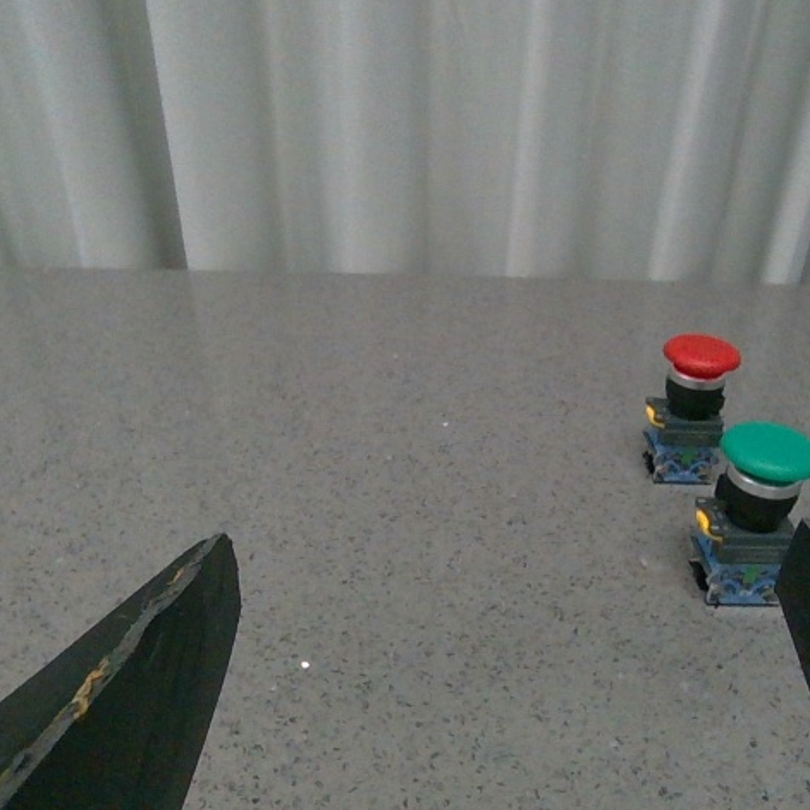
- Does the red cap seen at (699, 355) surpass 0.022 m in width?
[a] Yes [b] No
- [a] Yes
